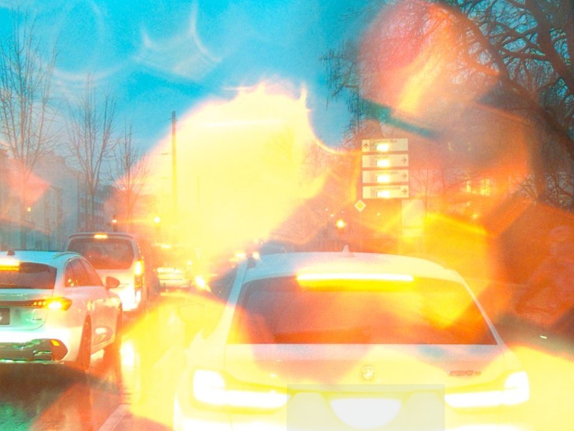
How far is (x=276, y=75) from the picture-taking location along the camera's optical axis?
1412 inches

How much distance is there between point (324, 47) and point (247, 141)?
4432 millimetres

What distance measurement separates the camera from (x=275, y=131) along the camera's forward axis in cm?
3609

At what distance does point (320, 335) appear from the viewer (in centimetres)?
424

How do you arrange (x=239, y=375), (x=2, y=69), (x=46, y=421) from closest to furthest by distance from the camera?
(x=239, y=375) < (x=46, y=421) < (x=2, y=69)

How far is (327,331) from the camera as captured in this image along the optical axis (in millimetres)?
4258

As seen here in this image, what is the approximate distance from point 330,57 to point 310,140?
10.1 ft

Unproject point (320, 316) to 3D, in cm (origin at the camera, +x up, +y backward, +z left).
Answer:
(-44, -426, -15)

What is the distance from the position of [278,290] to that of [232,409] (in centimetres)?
57

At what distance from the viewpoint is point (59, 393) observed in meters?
10.4

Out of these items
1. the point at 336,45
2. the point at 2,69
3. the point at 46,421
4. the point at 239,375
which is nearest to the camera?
the point at 239,375

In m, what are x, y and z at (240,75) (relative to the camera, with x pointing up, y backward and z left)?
(5.03, -35.82, 1.75)

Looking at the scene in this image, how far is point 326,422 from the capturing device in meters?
4.17

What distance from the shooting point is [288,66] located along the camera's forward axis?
35.8 m

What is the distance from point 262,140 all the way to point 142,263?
18039 mm

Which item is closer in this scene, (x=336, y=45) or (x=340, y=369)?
(x=340, y=369)

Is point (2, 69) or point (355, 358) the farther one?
point (2, 69)

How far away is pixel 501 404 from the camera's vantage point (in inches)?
169

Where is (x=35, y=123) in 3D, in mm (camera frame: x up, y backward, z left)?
(2315, -24877, 6636)

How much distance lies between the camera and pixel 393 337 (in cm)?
424

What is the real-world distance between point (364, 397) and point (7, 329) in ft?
23.1

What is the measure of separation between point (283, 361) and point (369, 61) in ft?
87.7

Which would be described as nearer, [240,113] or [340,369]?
[340,369]
